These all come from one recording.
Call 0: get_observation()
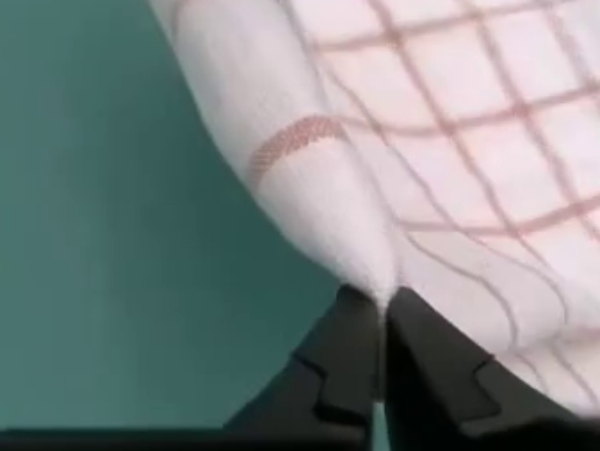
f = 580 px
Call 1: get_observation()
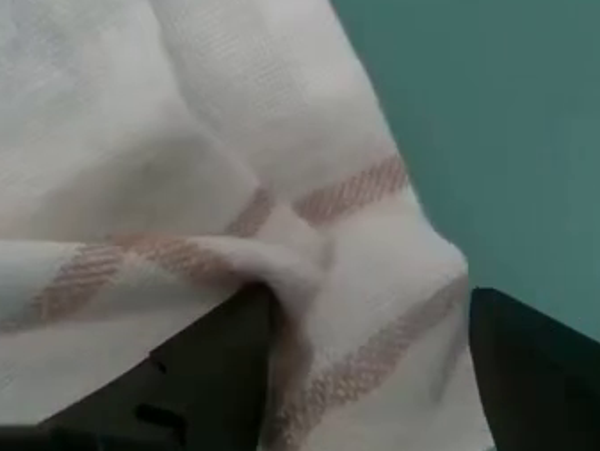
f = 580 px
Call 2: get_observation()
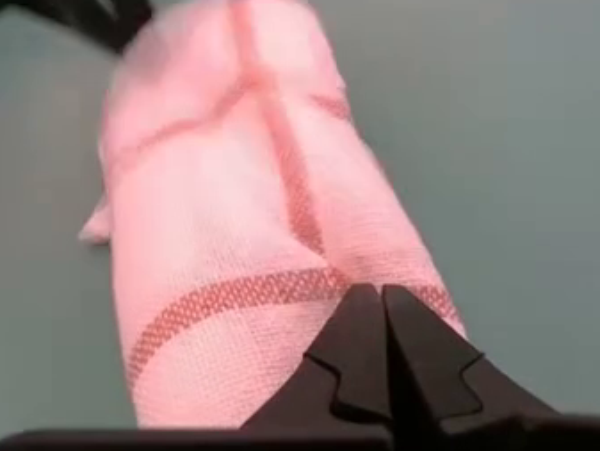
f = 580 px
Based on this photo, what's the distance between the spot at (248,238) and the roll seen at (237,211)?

0.3 in

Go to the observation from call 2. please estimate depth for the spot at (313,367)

2.8 in

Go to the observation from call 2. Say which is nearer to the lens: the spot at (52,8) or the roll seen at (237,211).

the roll seen at (237,211)

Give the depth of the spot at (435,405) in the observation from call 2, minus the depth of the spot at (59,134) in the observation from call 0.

-8.9 in

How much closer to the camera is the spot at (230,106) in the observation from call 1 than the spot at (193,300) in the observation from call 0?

6.1 in

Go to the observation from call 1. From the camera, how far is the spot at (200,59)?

4.3 in

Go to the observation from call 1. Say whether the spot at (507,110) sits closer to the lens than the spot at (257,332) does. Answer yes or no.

no

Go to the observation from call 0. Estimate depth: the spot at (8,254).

10.3 in

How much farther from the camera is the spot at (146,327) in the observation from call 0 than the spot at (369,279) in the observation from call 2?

5.8 in

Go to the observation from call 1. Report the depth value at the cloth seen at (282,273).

4.3 in

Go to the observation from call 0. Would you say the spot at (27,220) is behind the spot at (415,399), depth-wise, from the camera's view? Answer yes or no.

yes

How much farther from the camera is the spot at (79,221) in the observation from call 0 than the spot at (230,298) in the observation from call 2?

6.4 in

